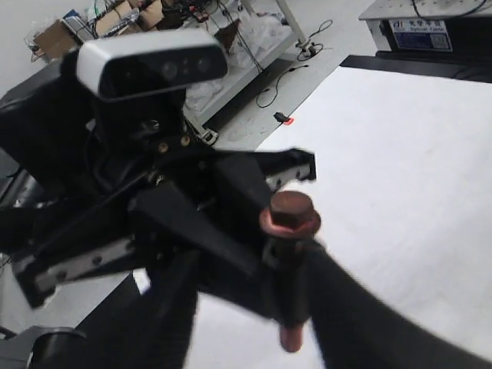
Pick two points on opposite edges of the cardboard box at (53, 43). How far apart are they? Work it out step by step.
True span: about 29.0 cm
Endpoints: (44, 51), (69, 31)
Span in the image = sqrt((69 - 44)^2 + (51 - 31)^2) = 32 px
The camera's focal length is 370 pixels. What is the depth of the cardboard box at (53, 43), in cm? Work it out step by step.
Depth = focal length * true span / span in the image = 370 * 29.0 / 32 = 335.3 cm
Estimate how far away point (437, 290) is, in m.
0.388
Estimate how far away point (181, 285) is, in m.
0.099
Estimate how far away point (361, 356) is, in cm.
7.5
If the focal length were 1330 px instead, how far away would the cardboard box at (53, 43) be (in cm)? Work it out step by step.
Depth = focal length * true span / span in the image = 1330 * 29.0 / 32 = 1205.3 cm
